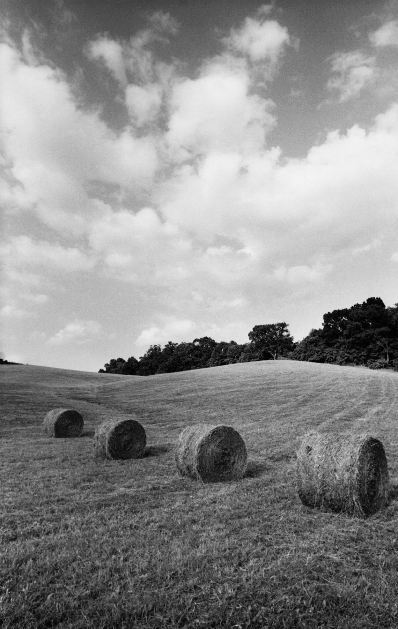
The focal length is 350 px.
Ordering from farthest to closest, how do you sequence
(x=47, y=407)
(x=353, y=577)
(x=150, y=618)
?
(x=47, y=407), (x=353, y=577), (x=150, y=618)

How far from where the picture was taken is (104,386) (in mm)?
48250

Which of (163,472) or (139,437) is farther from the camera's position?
(139,437)

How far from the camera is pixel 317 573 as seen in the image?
544 centimetres

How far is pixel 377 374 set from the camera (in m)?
51.8

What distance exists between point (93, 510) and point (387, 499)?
22.4 ft

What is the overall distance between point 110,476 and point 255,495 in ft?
15.1

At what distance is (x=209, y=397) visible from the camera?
33.7 meters

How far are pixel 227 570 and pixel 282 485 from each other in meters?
4.78

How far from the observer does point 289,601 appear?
15.7 feet

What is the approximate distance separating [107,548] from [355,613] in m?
3.89

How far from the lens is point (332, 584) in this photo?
5168 millimetres

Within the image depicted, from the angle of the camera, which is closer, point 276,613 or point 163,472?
point 276,613

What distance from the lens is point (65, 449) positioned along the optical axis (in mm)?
15219

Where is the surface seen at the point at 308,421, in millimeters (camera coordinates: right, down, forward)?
(6637, 6521, 21438)

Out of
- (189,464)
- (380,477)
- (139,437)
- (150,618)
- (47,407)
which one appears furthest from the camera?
(47,407)

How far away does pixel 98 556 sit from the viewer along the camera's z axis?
5801mm

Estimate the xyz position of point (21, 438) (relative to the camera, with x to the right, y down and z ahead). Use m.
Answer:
(-8.78, 6.14, 17.45)

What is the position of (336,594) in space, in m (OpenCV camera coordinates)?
(1.92, 3.93, 4.96)

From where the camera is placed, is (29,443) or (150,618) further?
(29,443)

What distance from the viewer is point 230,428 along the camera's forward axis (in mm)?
11492

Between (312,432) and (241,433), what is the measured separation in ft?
30.3

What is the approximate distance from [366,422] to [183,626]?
19.4 m
